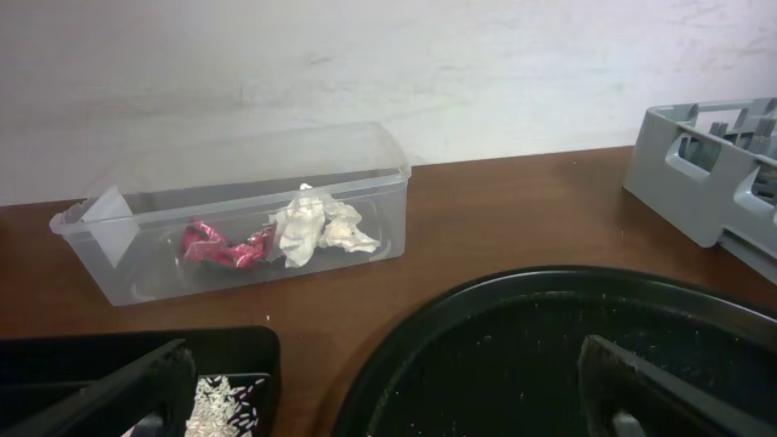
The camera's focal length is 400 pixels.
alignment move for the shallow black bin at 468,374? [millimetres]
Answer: right: 57, down: 155
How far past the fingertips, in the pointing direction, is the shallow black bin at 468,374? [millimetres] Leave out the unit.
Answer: 137
